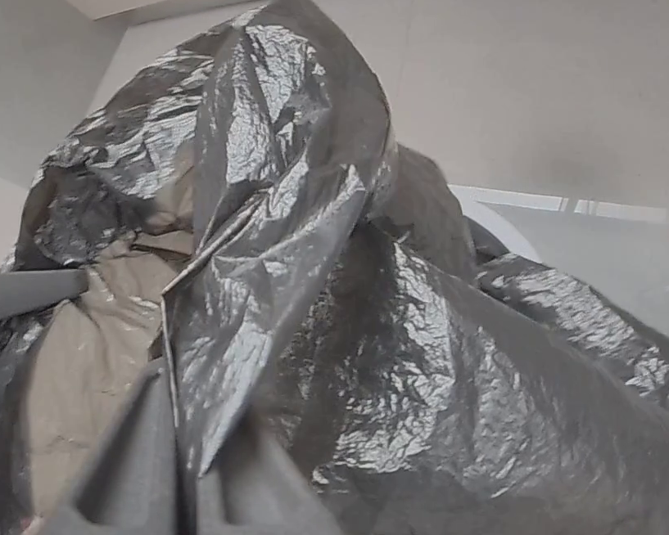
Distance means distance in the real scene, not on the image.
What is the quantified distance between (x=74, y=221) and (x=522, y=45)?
1.999ft

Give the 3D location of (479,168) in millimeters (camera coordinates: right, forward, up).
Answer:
(187, 548, 115)

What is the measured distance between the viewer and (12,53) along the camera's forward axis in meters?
0.65

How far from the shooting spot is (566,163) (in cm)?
50.9

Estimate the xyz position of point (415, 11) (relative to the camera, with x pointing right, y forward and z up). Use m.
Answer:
(0.153, 0.614, 0.385)

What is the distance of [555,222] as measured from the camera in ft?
1.65

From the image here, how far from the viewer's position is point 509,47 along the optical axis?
1.815 feet

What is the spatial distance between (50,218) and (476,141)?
521 mm

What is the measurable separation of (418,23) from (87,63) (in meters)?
0.79

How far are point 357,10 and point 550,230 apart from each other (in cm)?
46.0

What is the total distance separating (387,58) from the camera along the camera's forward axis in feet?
2.04

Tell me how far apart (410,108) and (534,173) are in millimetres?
189

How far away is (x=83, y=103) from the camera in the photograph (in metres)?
0.87

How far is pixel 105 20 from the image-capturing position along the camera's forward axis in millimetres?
844

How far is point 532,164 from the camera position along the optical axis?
1.717 ft

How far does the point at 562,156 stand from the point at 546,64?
13.1cm

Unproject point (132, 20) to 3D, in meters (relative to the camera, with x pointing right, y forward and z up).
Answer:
(-0.497, 0.882, 0.632)

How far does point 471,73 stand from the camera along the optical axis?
568mm
